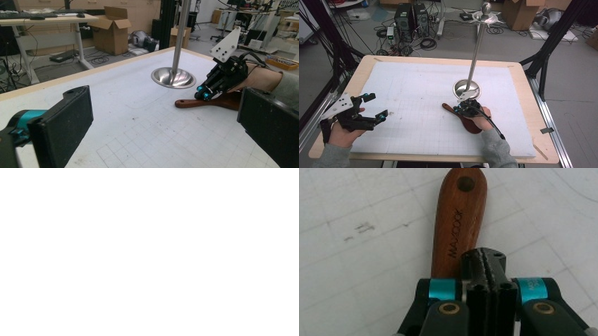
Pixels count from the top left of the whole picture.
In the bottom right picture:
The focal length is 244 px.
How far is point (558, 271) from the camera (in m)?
0.117
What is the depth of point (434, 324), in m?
0.060
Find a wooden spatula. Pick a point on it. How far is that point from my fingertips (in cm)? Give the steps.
Where the fingertips would meet: at (474, 274), depth ≈ 11.2 cm
Wooden spatula: at (458, 222), depth ≈ 10.0 cm
Ahead = object depth − fingertip depth = 10.0 − 11.2 = -1.2 cm
Right of the fingertips ≈ -0.8 cm
Down from the fingertips ≈ -2.2 cm
Total distance = √(ahead² + right² + down²) = √((-1.2)² + (-0.8)² + (-2.2)²) = 2.6 cm
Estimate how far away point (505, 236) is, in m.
0.124
